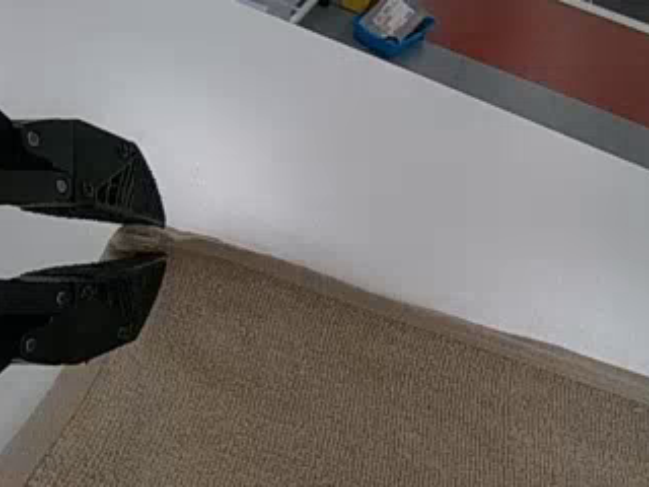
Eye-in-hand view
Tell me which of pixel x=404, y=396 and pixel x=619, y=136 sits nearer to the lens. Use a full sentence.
Of pixel x=404, y=396 and pixel x=619, y=136, the camera is closer to pixel x=404, y=396.
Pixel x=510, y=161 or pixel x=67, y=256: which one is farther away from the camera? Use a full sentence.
Measured from the camera, the farther of pixel x=510, y=161 and pixel x=67, y=256 is pixel x=510, y=161.
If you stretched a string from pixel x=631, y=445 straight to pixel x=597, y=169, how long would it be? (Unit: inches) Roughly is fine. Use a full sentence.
Pixel x=597, y=169 lies at a distance from pixel x=631, y=445 of about 8in.
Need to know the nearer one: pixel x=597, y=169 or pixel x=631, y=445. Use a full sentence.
Between pixel x=597, y=169 and pixel x=631, y=445, the lens is nearest to pixel x=631, y=445.
